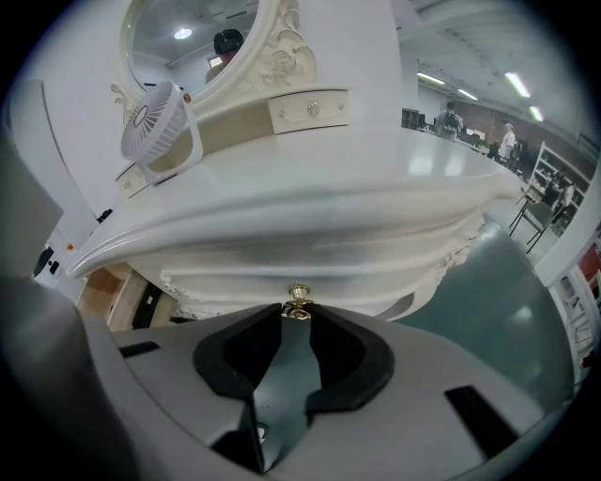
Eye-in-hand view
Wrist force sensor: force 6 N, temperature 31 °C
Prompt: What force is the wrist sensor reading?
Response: 6 N

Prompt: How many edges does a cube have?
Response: A cube has twelve edges.

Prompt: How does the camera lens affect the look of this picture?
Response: The wide fisheye lens bends straight lines and leaves the corners dark.

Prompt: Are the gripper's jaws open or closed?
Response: The gripper's jaws are partly open, with a gap between them.

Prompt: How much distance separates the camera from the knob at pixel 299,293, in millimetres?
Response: 117mm

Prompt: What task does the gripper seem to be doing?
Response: Reaching for or pulling a drawer knob

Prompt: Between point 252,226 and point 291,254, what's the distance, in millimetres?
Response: 37mm

